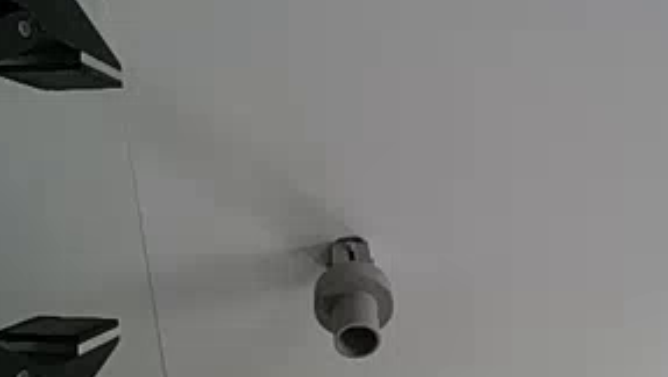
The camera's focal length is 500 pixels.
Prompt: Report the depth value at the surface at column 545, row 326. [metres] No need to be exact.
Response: Maybe 0.54 m.

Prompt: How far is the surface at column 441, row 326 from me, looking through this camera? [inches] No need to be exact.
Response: 21 in, roughly.

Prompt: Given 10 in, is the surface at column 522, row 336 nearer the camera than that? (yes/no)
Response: No.

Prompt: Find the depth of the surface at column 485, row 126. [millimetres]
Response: 439 mm from the camera.

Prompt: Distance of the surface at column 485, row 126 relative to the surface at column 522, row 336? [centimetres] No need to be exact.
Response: Estimated: 25 cm.

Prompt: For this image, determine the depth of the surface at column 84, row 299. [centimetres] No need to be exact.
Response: Estimated at 50 cm.

